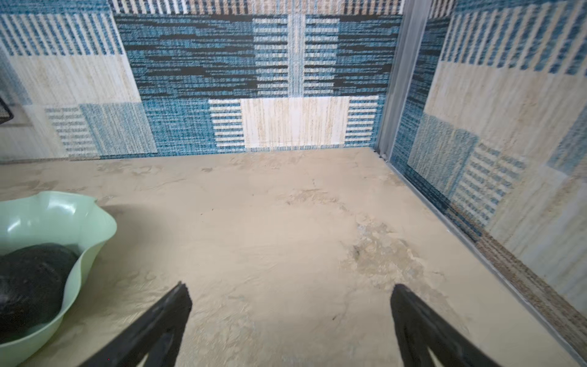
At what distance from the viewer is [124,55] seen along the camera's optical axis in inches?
16.06

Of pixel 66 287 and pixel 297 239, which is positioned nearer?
pixel 66 287

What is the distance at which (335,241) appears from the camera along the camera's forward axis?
271 millimetres

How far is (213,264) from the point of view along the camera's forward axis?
241 mm

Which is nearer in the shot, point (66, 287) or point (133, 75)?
point (66, 287)

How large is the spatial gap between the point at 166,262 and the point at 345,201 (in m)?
0.261

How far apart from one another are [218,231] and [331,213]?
6.52 inches

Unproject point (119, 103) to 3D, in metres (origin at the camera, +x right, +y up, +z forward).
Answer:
(-0.371, 0.157, 0.448)

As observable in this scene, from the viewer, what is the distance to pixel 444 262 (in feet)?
0.806

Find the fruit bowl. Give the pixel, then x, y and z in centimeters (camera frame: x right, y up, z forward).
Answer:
(89, 222), at (-22.5, -4.4, 23.0)

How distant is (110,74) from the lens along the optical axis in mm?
421

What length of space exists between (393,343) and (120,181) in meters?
0.475

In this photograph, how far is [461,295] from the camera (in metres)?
0.214

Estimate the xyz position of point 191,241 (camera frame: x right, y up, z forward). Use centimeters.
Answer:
(-12.8, -7.4, 26.8)

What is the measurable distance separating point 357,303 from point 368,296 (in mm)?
15

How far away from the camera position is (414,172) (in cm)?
45.3

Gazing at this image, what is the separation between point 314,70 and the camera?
0.453 metres
